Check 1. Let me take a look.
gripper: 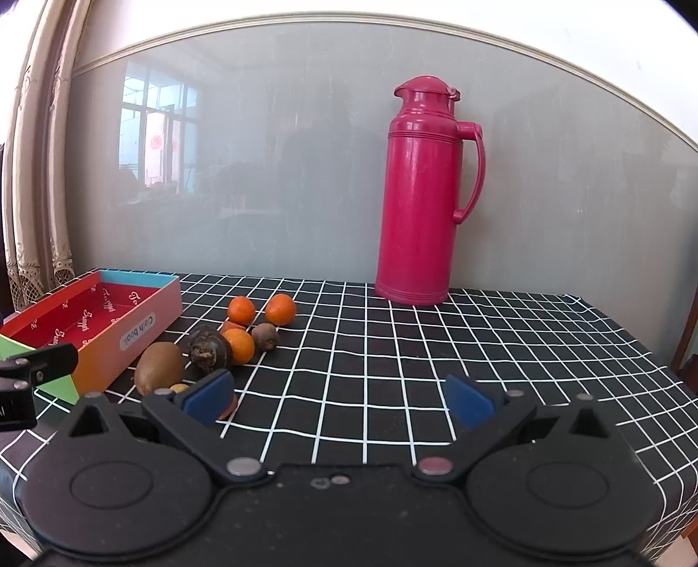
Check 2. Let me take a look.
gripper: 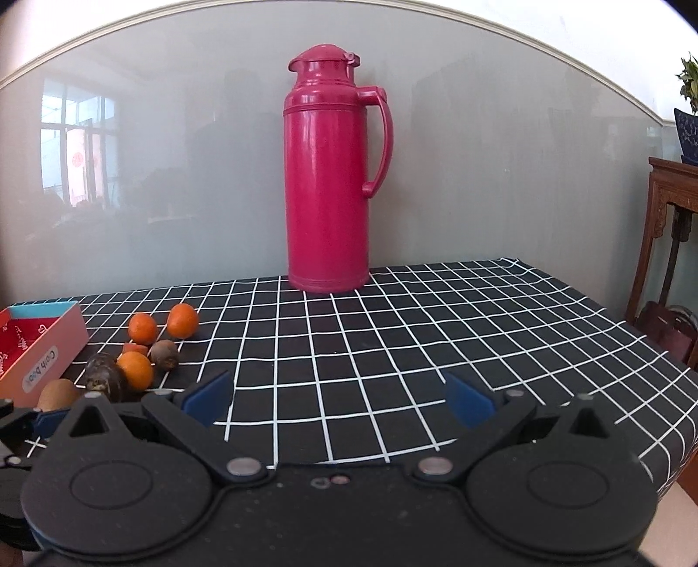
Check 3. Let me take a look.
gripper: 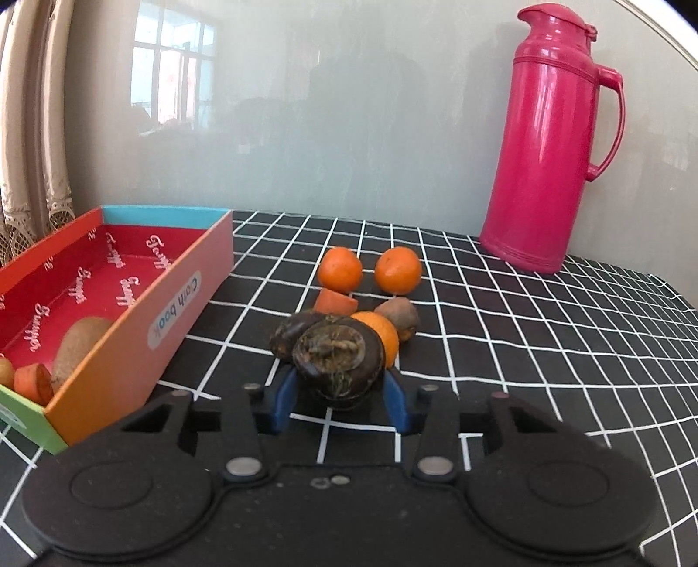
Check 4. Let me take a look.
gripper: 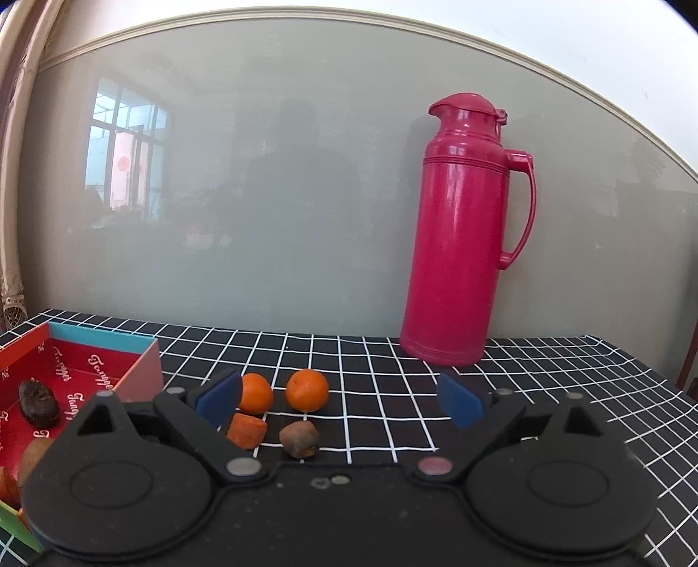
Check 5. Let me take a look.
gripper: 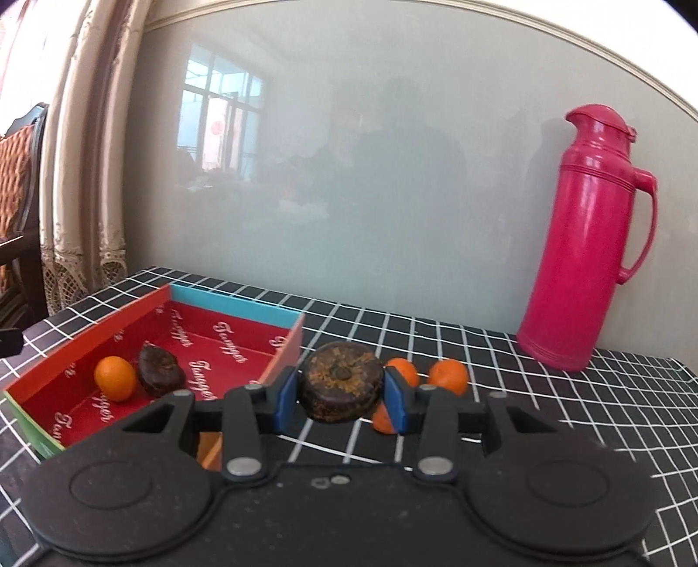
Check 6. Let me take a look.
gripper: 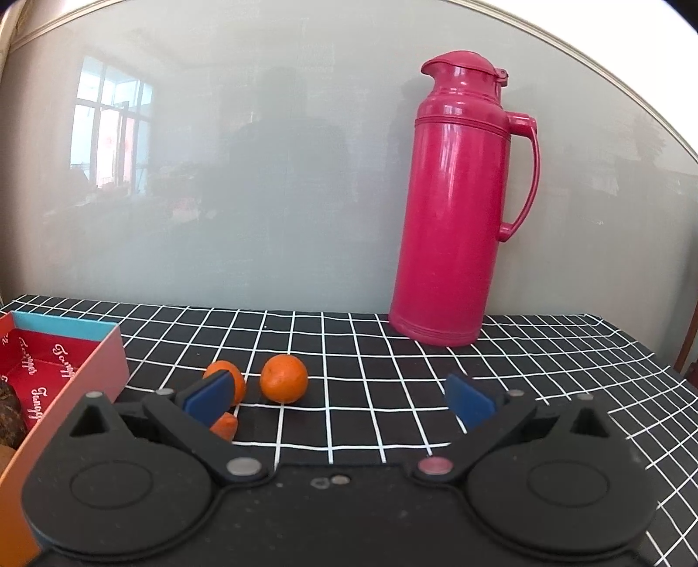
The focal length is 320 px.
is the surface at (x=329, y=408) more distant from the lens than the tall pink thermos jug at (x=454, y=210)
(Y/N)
N
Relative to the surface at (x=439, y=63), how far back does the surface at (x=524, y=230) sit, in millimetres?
167
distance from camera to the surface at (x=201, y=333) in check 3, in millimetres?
221
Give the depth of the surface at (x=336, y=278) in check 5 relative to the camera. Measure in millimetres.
539
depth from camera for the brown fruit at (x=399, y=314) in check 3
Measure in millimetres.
220
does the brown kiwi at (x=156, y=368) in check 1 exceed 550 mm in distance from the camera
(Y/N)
N
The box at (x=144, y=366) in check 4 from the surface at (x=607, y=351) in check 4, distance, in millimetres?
748
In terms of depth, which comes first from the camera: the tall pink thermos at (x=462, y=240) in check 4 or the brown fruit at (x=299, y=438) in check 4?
brown fruit
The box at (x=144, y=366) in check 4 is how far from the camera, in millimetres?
255
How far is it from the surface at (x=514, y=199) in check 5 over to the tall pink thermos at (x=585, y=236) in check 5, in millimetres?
136
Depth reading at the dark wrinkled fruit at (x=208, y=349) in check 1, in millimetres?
297
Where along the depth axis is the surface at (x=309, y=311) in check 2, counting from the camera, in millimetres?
436
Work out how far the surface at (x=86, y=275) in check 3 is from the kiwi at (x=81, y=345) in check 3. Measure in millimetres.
192
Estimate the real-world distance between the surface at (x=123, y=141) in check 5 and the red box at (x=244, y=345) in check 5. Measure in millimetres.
499
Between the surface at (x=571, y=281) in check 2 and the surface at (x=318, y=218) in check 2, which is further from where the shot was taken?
surface at (x=571, y=281) in check 2
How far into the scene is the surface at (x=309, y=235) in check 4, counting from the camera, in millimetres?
495
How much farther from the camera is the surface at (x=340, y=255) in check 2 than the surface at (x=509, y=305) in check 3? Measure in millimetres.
187
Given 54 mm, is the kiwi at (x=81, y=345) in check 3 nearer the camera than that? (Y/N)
N
